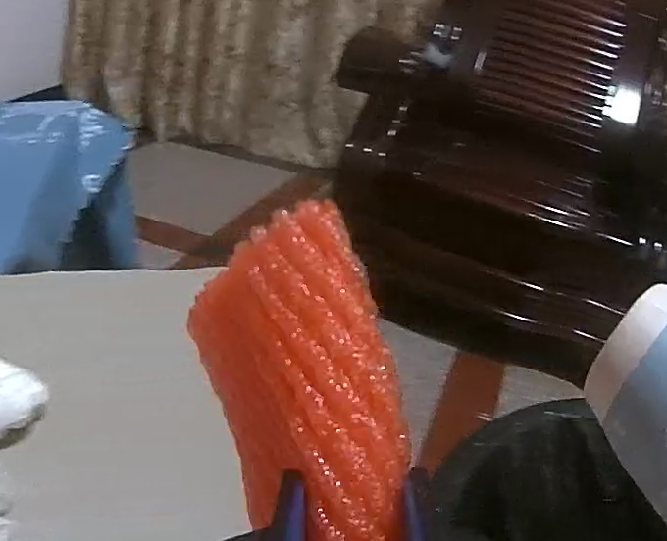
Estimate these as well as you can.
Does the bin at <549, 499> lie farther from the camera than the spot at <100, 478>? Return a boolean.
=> True
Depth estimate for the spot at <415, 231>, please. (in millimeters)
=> 1283
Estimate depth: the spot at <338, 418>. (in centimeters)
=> 11.2
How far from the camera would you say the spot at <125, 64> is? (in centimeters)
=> 224.8
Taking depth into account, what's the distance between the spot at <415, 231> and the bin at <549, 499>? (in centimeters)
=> 94.8
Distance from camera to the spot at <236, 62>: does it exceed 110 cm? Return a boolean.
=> True
